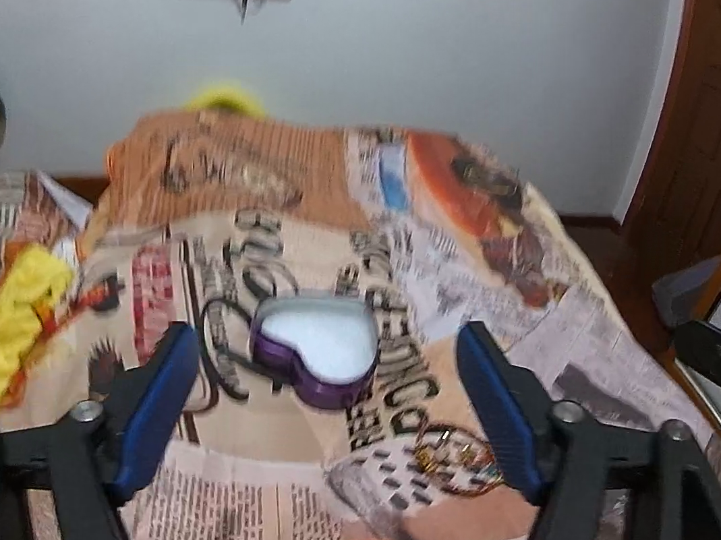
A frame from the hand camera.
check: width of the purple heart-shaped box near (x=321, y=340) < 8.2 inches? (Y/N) Y.
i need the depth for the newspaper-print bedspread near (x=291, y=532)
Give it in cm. Approximately 17.6 centimeters.
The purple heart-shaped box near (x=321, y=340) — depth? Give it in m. Approximately 0.315 meters.
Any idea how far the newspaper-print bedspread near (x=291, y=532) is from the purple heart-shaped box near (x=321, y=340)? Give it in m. Approximately 0.158 meters.
